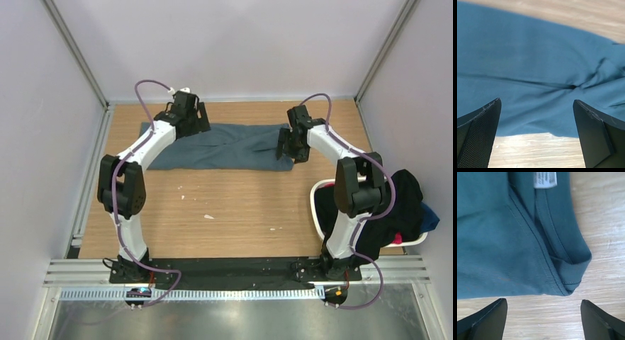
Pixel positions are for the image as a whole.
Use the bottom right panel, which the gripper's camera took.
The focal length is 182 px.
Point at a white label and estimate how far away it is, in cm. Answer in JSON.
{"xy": [545, 179], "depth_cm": 14.7}
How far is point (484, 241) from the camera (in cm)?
18.3
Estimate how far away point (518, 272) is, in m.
0.193
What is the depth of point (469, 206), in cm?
16.2
